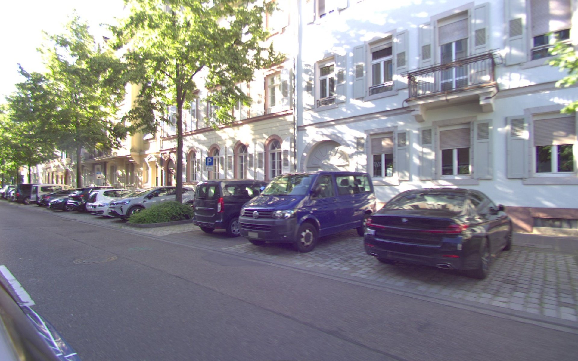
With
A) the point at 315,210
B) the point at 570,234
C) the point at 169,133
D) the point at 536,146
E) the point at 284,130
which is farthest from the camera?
the point at 169,133

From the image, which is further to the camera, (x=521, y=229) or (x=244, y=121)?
(x=244, y=121)

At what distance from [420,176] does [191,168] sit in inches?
630

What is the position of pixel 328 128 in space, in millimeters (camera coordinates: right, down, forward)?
(2015, -2302, 13847)

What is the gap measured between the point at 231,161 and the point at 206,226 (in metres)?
9.56

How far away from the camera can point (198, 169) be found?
814 inches

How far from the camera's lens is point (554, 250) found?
6.95 m

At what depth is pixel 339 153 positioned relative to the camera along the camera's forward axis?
541 inches

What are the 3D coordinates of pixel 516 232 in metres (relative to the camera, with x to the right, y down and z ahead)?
(7.20, 1.61, 9.31)

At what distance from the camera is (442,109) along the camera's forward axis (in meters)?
10.7

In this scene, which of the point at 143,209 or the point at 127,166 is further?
the point at 127,166

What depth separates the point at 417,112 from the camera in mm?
10592

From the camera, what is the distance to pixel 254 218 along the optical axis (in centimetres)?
713

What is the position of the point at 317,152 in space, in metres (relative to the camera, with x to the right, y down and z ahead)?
(1.58, -1.28, 14.57)

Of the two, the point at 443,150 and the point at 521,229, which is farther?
the point at 443,150

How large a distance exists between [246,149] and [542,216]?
1357cm

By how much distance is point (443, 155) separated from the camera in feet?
35.8

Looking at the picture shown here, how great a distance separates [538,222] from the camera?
354 inches

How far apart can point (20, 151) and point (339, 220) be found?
37.6 meters

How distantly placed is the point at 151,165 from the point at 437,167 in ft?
72.7

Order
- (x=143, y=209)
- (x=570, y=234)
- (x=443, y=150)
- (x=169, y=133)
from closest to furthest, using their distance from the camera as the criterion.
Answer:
(x=570, y=234), (x=443, y=150), (x=143, y=209), (x=169, y=133)

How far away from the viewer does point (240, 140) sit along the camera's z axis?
1795cm

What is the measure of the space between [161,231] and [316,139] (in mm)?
7777
